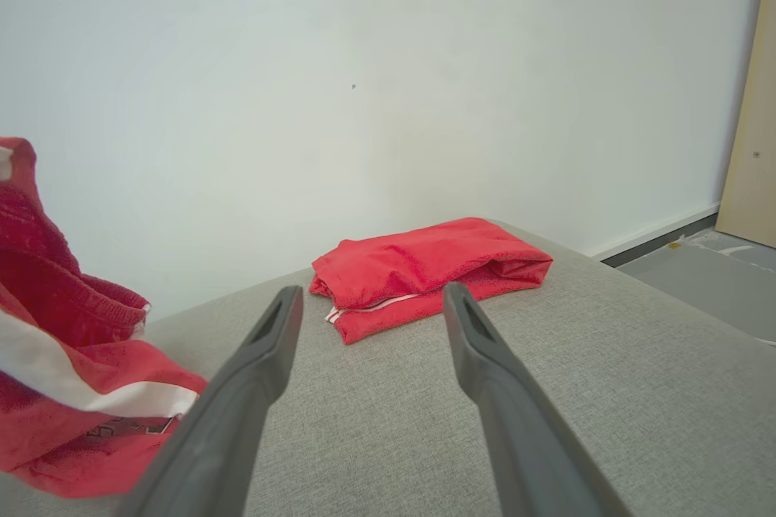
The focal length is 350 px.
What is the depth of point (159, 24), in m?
0.438
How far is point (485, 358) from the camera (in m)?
0.082
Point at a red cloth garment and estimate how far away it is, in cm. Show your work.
Location: (383, 275)
Edges: (329, 297), (519, 239)
Span in pixels = sqrt((519 - 329)**2 + (297 - 239)**2) = 199 px
Real span ~ 18.3 cm
Depth = focal length * real span / span in pixels = 350 * 18.3 / 199 = 32.2 cm
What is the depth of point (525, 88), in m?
0.602
